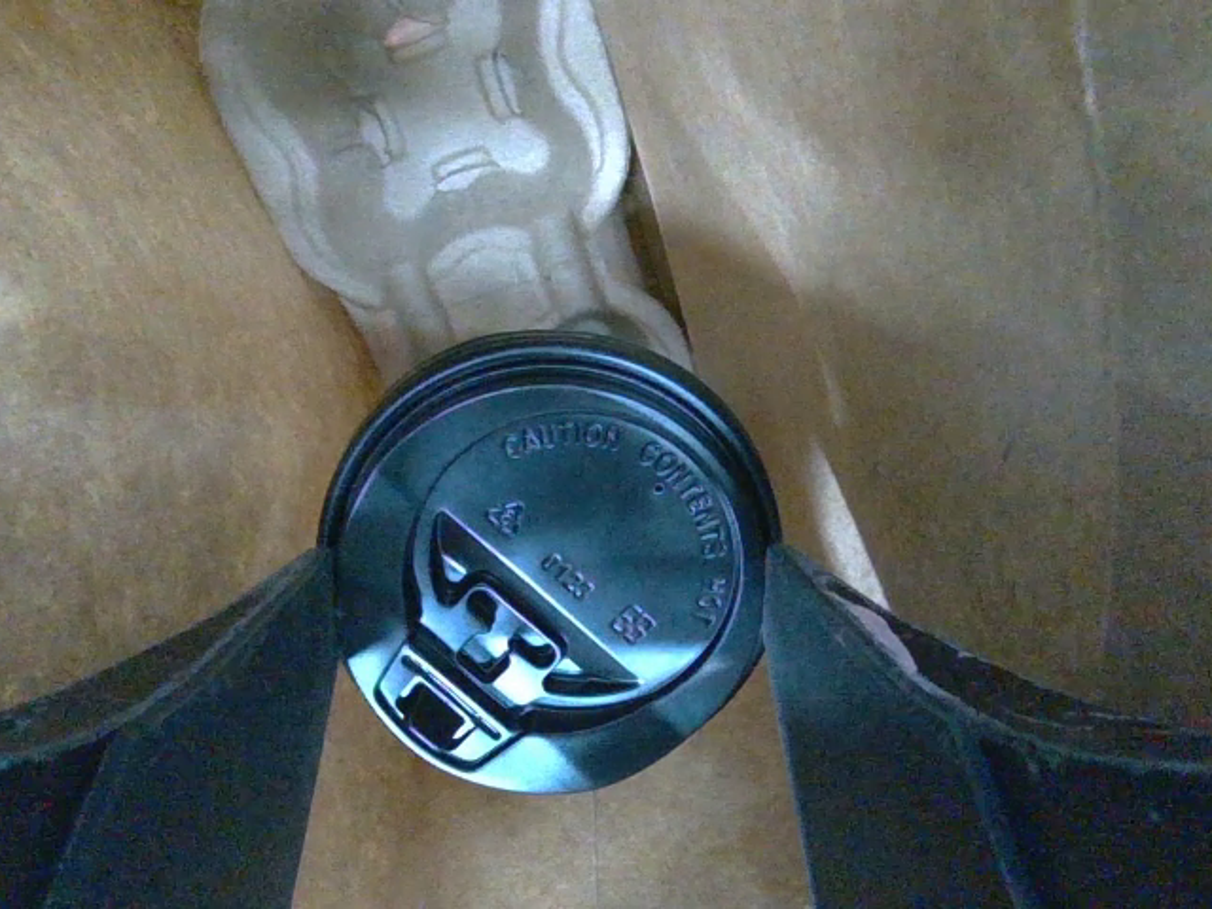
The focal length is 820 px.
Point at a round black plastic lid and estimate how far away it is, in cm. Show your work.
Pixel: (553, 525)
Endpoints: (550, 334), (550, 790)
Size in the image = 790 - 334 = 456 px
Actual size ≈ 7.6 cm
Distance from the camera = focal length × actual size / size in the image = 820 × 7.6 / 456 = 13.7 cm
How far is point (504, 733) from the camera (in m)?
0.136
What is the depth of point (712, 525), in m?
0.137
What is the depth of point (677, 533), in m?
0.139
